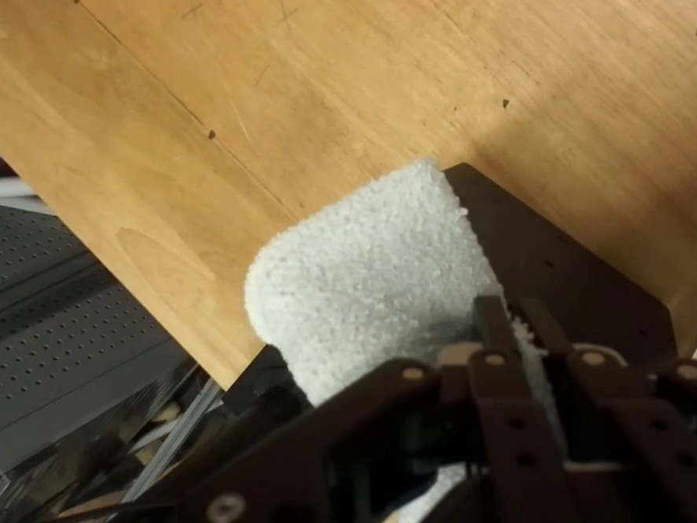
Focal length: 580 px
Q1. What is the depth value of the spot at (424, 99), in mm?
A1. 322 mm from the camera.

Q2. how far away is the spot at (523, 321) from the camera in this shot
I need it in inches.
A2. Looks like 6.2 in.

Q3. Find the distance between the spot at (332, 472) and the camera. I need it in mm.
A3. Roughly 95 mm.

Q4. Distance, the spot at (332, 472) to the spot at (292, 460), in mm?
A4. ~7 mm

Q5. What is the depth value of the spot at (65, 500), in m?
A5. Estimated at 1.644 m.

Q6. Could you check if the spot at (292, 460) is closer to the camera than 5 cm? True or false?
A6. false

